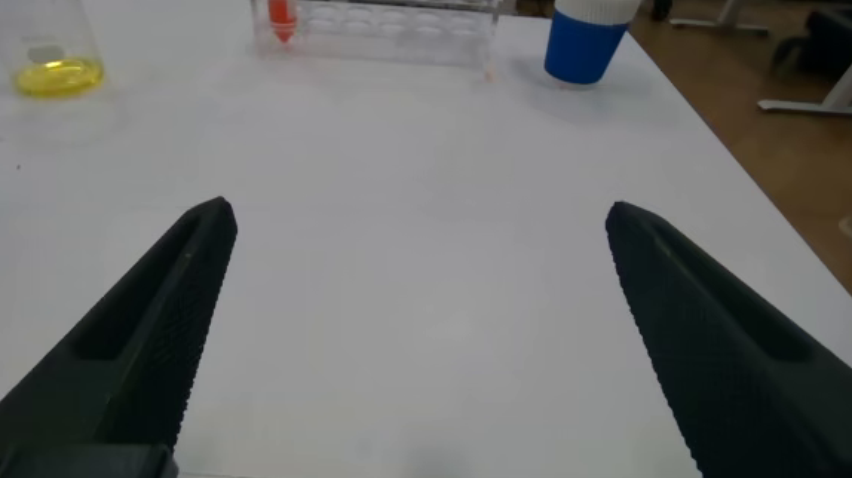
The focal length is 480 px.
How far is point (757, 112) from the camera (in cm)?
202.8
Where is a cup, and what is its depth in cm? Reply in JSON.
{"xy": [598, 0], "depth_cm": 41.6}
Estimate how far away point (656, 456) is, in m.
0.23
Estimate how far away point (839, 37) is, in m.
2.13
